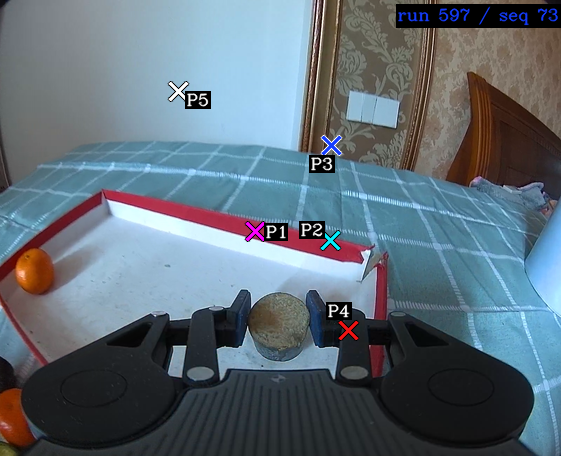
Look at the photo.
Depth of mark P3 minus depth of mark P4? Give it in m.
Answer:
Around 0.649 m, I think.
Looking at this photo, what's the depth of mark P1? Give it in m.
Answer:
0.231 m from the camera.
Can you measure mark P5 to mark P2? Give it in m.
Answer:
About 0.706 m, straight-line.
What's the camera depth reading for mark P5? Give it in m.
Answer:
The depth is 0.660 m.
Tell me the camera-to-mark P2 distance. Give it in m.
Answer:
Mark P2 sits about 0.216 m away.
